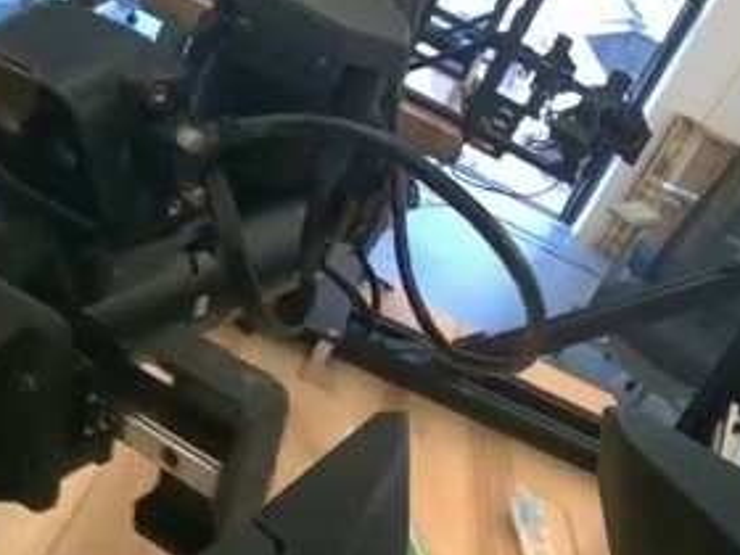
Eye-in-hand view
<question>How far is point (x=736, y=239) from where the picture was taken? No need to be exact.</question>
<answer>Point (x=736, y=239) is at a depth of 278 cm.</answer>
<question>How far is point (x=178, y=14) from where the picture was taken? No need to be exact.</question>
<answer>Point (x=178, y=14) is at a depth of 180 cm.</answer>
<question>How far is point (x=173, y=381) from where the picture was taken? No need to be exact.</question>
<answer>Point (x=173, y=381) is at a depth of 21 cm.</answer>
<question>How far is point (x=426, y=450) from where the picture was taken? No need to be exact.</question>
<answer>Point (x=426, y=450) is at a depth of 60 cm.</answer>
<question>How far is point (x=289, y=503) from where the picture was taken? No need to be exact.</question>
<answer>Point (x=289, y=503) is at a depth of 8 cm.</answer>
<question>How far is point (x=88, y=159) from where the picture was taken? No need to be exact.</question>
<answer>Point (x=88, y=159) is at a depth of 22 cm.</answer>
